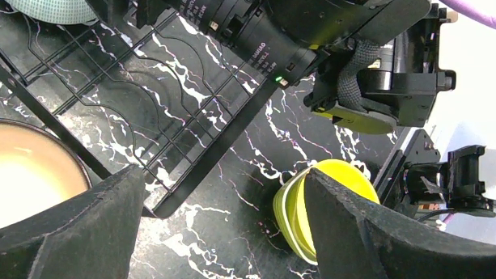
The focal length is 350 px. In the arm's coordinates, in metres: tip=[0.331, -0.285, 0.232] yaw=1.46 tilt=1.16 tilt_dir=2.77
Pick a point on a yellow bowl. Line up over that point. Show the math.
Yellow bowl: at (288, 203)
Spot straight below the gripper: (109, 189)
Offset right in the image ≈ 0.174 m
Offset up in the image ≈ -0.012 m
Image right, in the arm's axes = (cos(yaw), sin(yaw)) = (cos(1.46), sin(1.46)) = (0.111, 0.994)
Image up, in the arm's axes = (-sin(yaw), cos(yaw)) = (-0.994, 0.111)
Move = offset right × image right + offset up × image up = 0.174 × (0.111, 0.994) + (-0.012) × (-0.994, 0.111) = (0.031, 0.172) m
Goal = tip + move = (0.331, -0.285) + (0.031, 0.172) = (0.362, -0.113) m
Length of the move = √(0.031² + 0.172²) = 0.175 m
Lined up already (within 0.02 m)? 0.175 ≥ 0.02, so no
